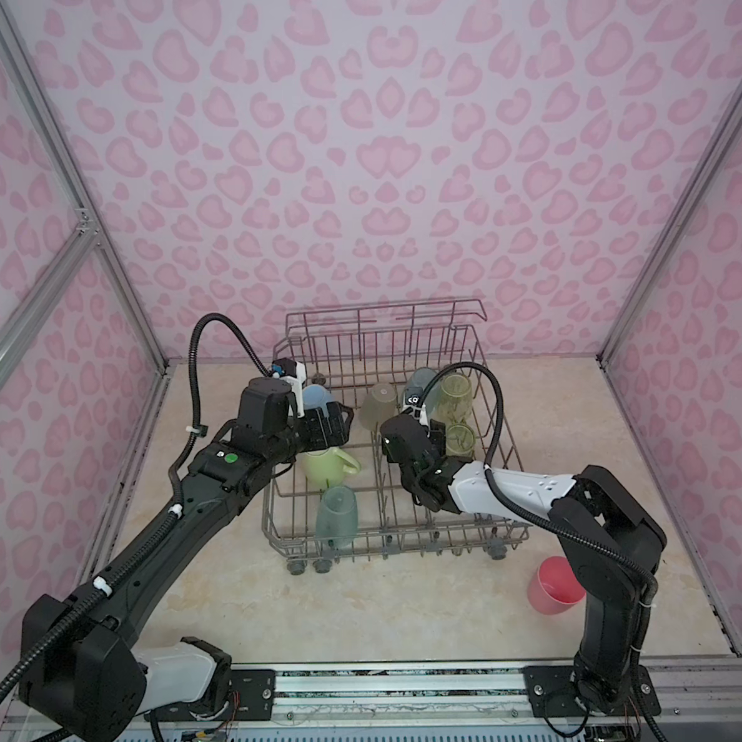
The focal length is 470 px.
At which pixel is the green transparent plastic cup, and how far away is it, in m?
(455, 401), 1.005 m
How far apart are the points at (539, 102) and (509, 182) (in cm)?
14.2
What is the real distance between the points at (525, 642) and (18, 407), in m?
0.954
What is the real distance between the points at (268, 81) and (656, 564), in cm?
91.2
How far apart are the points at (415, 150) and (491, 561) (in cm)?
78.7
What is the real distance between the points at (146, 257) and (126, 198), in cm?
13.1
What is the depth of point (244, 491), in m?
0.563
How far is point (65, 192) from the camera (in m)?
0.877
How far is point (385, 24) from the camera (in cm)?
74.0
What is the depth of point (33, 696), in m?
0.421
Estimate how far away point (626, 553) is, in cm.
49.9
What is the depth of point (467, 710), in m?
0.736
